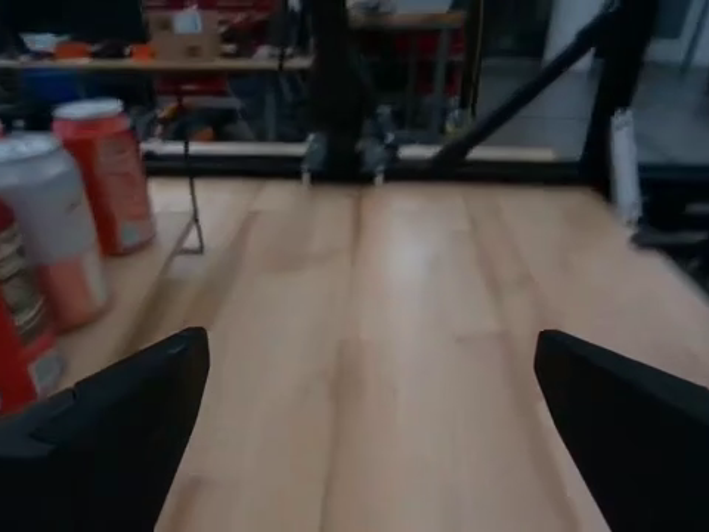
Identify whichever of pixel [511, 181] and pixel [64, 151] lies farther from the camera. pixel [511, 181]
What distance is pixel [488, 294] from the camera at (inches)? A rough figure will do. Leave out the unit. 18
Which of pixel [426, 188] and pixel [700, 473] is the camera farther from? pixel [426, 188]
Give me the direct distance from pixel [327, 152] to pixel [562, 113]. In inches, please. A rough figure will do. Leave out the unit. 150
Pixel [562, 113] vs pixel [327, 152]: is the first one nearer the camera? no
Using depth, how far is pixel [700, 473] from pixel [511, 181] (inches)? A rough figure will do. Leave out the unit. 27
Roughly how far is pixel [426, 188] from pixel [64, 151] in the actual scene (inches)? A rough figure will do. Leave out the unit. 20
